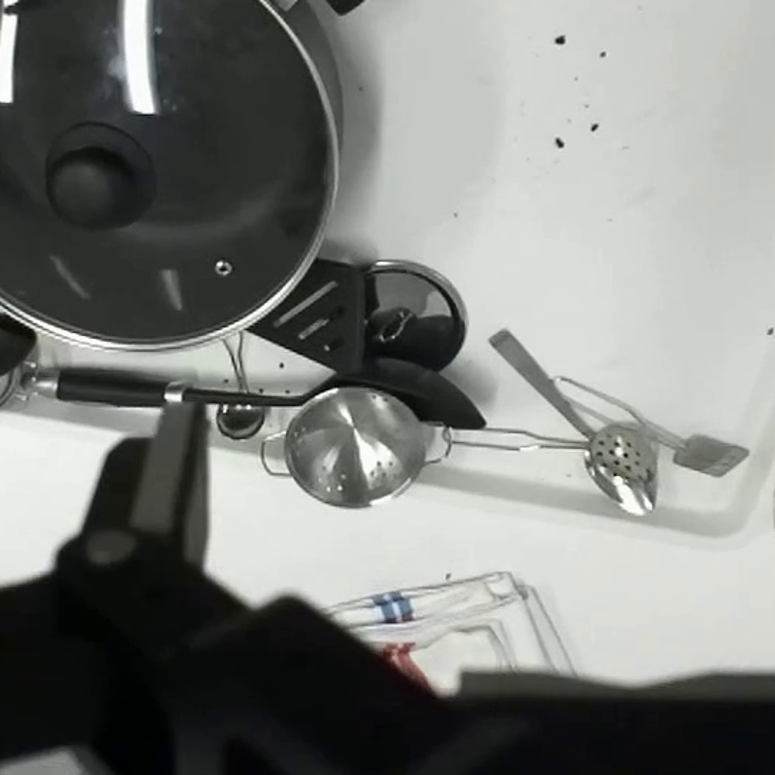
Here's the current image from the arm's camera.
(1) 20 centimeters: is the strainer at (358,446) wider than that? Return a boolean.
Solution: False
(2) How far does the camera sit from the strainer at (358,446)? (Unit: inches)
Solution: ~27.4 inches.
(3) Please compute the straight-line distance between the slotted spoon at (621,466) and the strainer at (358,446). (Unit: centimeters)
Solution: ~17.9 centimeters.
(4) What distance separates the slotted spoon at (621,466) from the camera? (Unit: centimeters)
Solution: ~70.7 centimeters.
